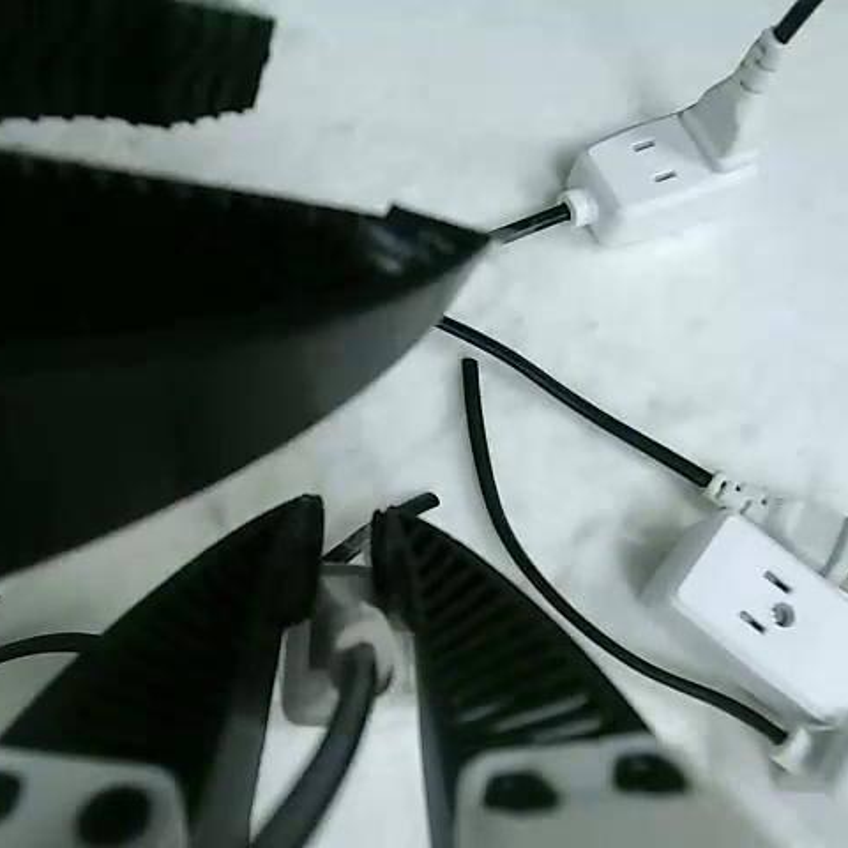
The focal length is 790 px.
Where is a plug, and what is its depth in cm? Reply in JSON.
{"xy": [806, 652], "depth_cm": 18.4}
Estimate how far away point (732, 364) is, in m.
0.231
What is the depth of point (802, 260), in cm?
24.4
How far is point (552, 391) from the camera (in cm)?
21.9
